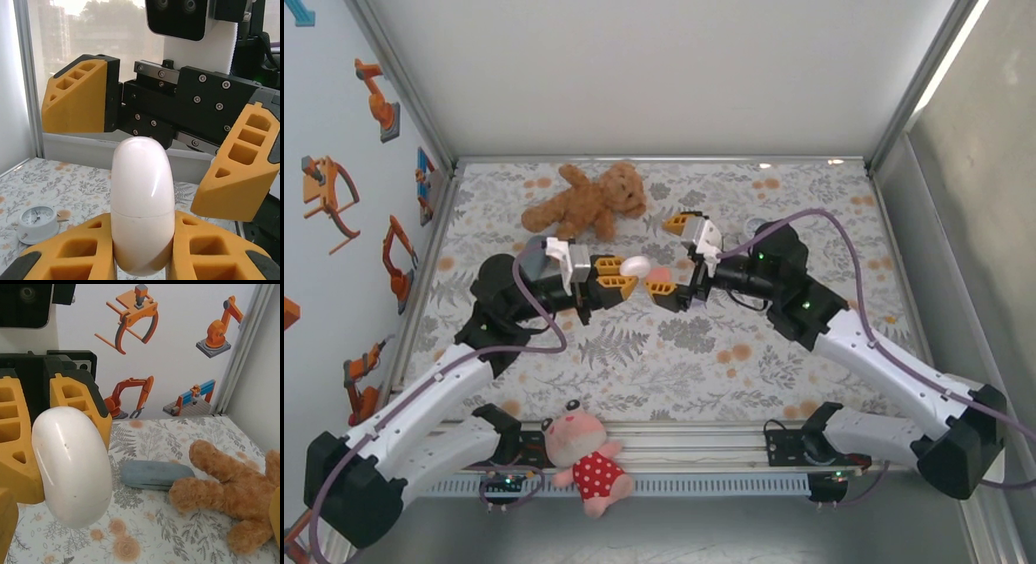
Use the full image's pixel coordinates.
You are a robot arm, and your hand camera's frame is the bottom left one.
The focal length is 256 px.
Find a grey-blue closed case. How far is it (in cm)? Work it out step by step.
Location: (156, 475)
Edge pixels: (155, 490), (157, 461)
Size in the image = √((157 − 155)² + (490 − 461)²) = 29 px
Physical size ≈ 6.1 cm
Depth = focal length × physical size / size in the image = 256 × 6.1 / 29 = 53.8 cm
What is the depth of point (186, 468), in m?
0.57
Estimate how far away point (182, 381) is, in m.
0.84
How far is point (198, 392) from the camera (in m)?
0.89
